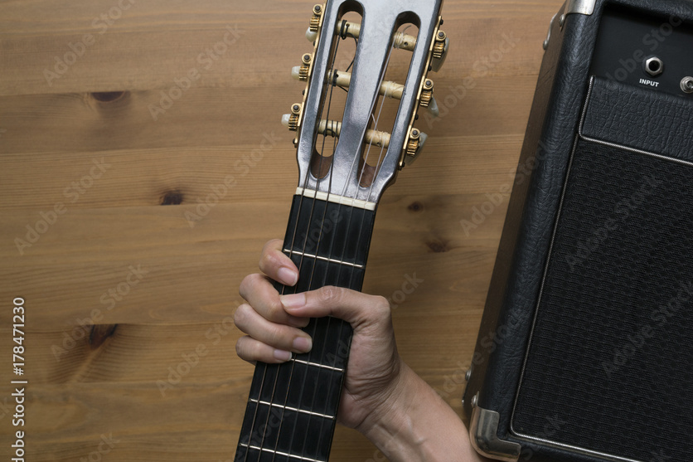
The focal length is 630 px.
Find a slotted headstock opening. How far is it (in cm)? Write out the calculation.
Pixel: (388, 97)
Edges: (365, 187), (411, 14)
Size in pixels = √((411 - 365)² + (187 - 14)²) = 179 px
True size ≈ 10.9 cm
Distance = focal length × true size / size in pixels = 630 × 10.9 / 179 = 38.4 cm
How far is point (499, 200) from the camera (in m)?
0.488
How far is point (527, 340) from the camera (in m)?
0.356
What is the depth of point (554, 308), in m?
0.353
